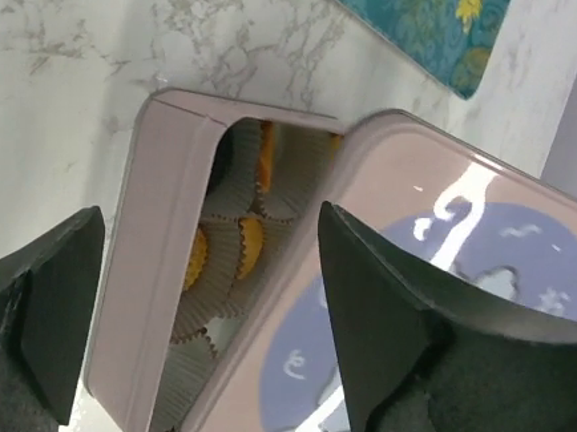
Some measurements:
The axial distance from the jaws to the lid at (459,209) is 31 mm.
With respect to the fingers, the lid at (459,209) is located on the right.
